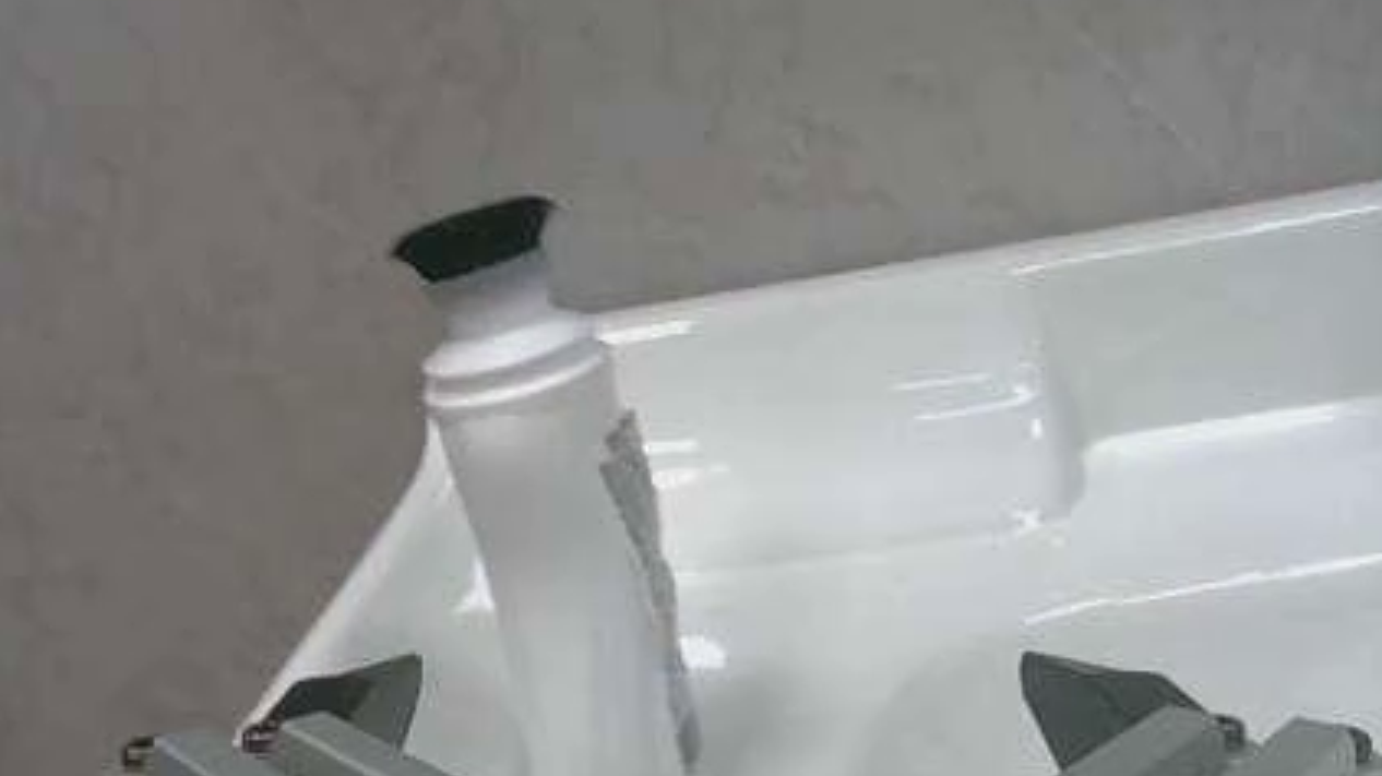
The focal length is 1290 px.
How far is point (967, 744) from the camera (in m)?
0.324
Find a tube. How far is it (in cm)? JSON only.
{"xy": [558, 532], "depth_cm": 25.8}
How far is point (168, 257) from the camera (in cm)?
47.9
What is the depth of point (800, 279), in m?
0.454
